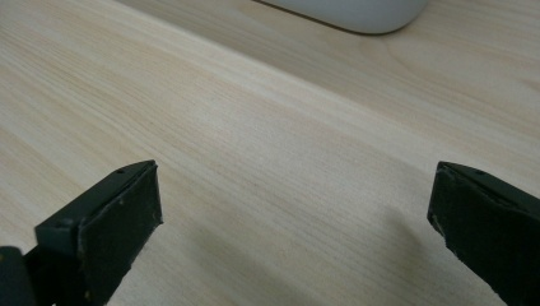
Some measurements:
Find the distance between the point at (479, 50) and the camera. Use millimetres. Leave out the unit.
145
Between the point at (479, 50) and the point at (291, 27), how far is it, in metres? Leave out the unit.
0.102
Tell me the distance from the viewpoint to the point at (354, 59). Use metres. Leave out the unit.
0.148
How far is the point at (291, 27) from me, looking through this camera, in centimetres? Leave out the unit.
16.4
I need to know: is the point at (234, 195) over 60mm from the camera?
Yes
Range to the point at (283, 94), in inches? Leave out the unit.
5.5
